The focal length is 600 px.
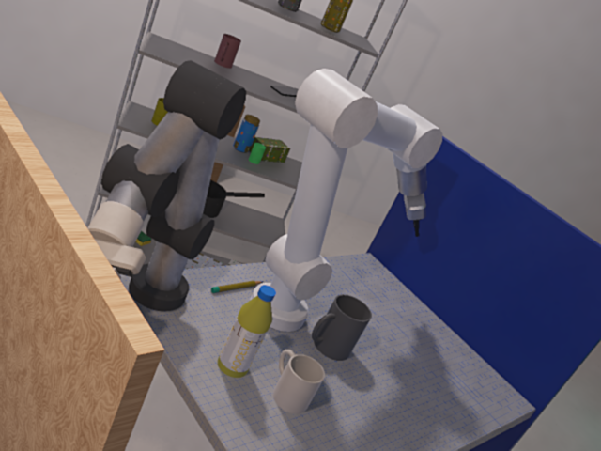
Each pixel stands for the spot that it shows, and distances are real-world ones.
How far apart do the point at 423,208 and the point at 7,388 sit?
975 millimetres

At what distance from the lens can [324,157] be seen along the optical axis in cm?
105.4

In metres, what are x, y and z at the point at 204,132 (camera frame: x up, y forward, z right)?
(0.144, 0.937, -0.150)

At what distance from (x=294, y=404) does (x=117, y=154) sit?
52.5cm

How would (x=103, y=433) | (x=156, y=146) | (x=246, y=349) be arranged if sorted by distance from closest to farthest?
1. (x=103, y=433)
2. (x=156, y=146)
3. (x=246, y=349)

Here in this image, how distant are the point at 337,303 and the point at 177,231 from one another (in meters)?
0.385

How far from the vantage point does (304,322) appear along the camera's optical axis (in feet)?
4.356

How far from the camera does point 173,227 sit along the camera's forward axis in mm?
1095

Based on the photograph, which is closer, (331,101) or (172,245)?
(331,101)

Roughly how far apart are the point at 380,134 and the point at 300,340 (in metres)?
0.461

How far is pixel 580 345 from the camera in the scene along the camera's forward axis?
1.326m

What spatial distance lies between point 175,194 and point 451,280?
0.828 m

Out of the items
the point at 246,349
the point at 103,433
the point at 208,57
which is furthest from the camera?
the point at 208,57

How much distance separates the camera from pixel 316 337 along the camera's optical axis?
123.9 centimetres

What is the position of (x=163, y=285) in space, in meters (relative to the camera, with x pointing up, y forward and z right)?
(-0.115, 1.161, -0.264)

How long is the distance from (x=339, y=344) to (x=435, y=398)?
247 mm

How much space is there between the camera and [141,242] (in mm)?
2619

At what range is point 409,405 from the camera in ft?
4.032

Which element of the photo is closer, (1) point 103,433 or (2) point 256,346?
(1) point 103,433

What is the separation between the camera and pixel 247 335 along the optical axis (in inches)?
41.31

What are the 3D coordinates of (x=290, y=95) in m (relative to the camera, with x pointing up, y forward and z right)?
(0.499, 2.306, -0.038)

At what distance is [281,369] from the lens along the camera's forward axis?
1127 millimetres

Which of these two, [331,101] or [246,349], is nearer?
[331,101]
